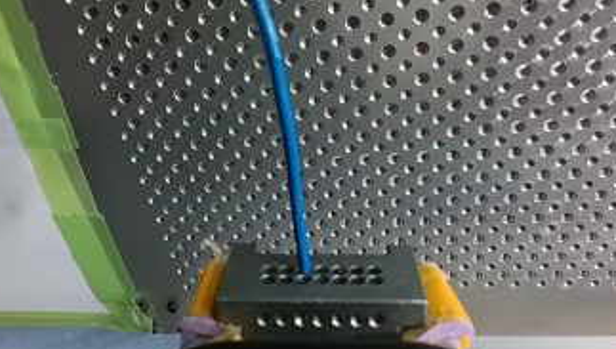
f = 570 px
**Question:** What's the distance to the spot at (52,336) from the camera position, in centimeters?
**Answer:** 63.4 centimeters

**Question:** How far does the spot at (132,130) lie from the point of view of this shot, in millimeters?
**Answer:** 414 millimeters

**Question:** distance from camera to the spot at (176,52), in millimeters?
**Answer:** 372 millimeters

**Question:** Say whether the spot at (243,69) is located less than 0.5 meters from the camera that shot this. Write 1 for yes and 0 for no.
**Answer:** 1

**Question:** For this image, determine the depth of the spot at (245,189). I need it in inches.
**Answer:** 17.1 inches

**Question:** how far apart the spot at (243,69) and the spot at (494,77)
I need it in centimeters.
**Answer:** 15.9 centimeters

